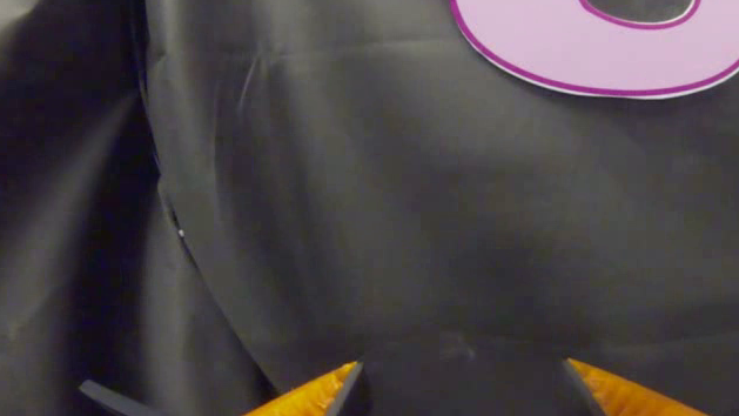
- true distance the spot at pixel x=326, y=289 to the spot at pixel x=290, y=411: 29.1 cm
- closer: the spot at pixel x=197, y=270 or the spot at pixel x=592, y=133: the spot at pixel x=592, y=133
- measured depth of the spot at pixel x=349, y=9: 26.5 cm
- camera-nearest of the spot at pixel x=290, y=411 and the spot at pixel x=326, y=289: the spot at pixel x=290, y=411
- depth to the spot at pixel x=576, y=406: 10.2 cm
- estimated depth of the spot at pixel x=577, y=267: 31.8 cm
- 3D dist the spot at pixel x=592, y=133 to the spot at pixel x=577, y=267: 14.8 cm
